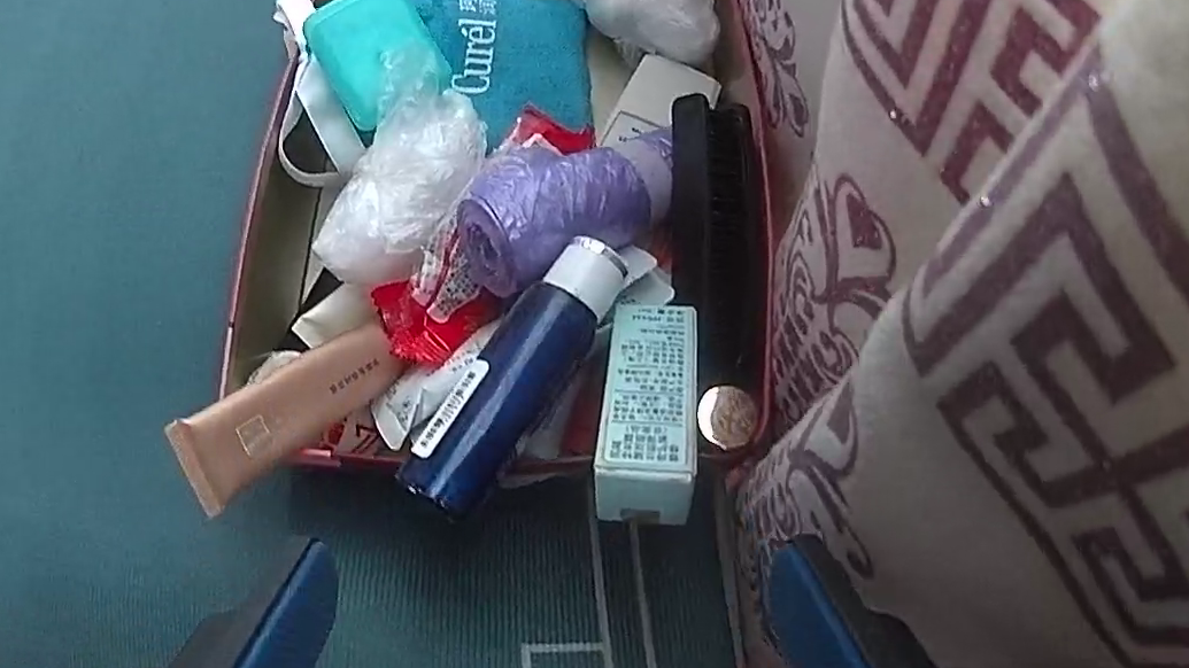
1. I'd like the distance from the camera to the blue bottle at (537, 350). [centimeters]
19.7 centimeters
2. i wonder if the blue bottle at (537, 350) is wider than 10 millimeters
Yes
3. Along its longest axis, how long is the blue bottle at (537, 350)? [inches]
3.5 inches
